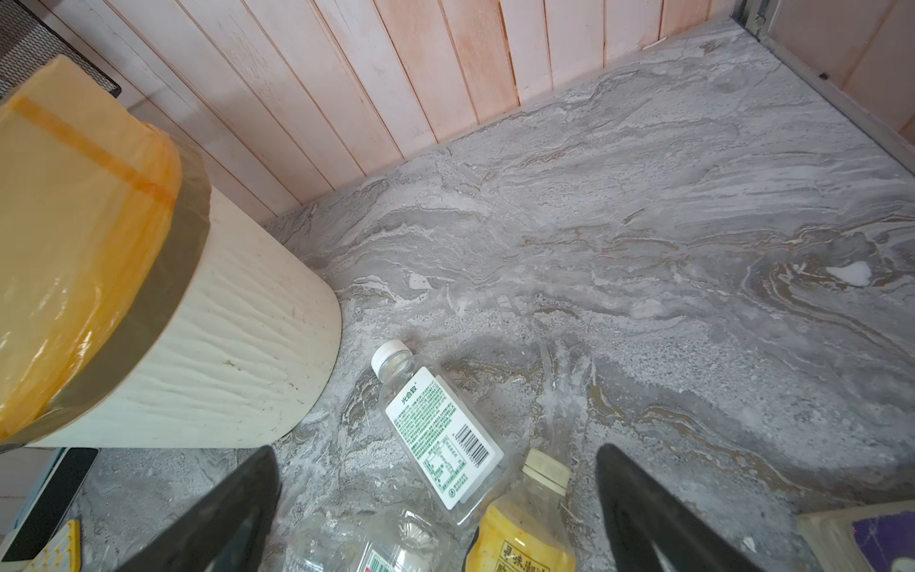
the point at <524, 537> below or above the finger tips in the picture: below
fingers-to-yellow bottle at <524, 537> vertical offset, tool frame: down: 0.129 meters
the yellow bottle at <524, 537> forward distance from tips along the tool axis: 0.045 meters
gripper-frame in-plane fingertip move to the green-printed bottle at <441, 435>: right: 0.008 meters, then down: 0.133 meters
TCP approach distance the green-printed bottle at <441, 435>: 0.116 meters
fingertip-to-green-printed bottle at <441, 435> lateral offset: right: 0.008 meters
